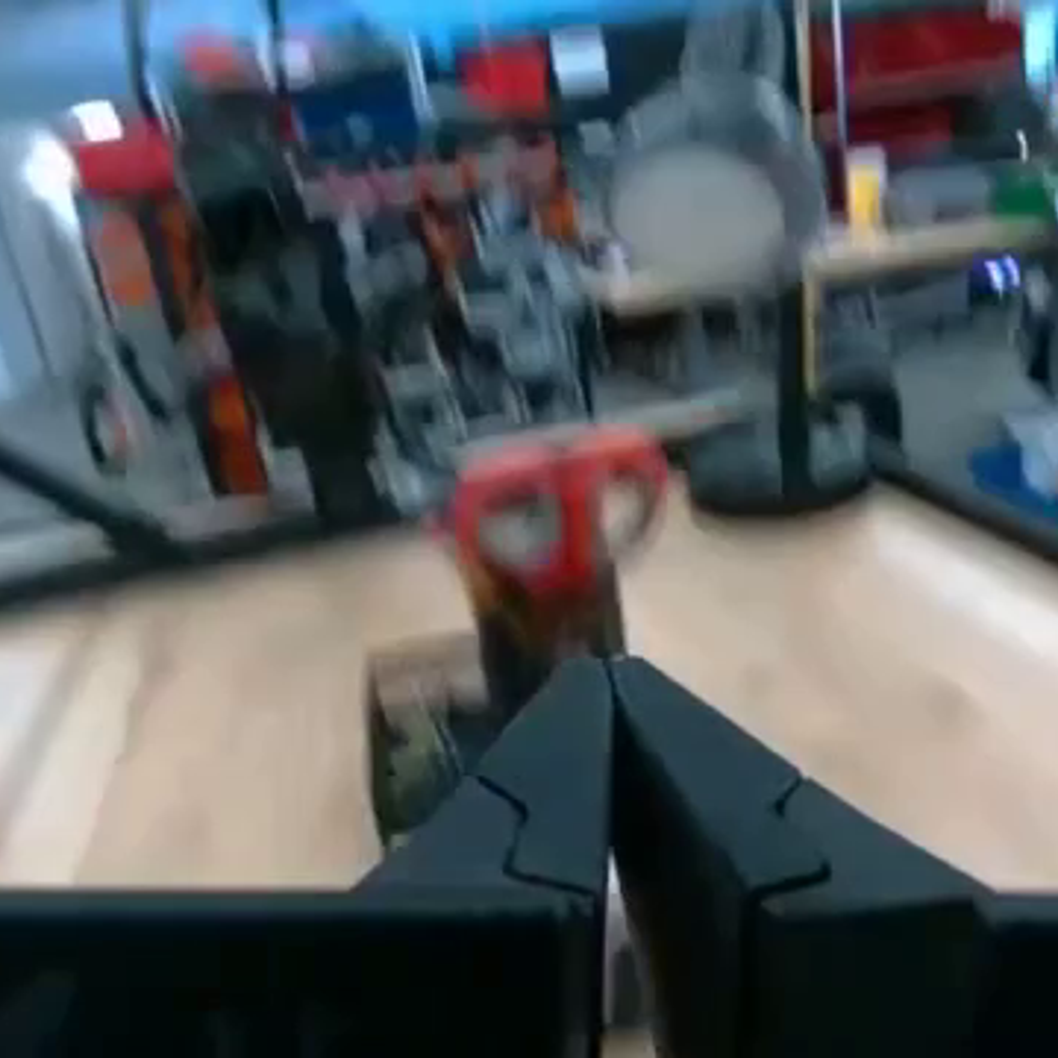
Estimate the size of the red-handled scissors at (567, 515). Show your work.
Real size ~ 6.9 cm
Edge pixels: (454, 539), (662, 496)
Size in the image = sqrt((662 - 454)**2 + (539 - 496)**2) = 212 px
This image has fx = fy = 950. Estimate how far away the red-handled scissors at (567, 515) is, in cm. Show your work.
Depth = focal length * real size / size in the image = 950 * 6.9 / 212 = 30.9 cm
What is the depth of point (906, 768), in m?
0.37
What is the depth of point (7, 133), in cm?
429.6
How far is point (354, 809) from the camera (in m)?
0.40
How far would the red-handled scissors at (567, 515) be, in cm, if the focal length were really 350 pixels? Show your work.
Depth = focal length * real size / size in the image = 350 * 6.9 / 212 = 11.4 cm
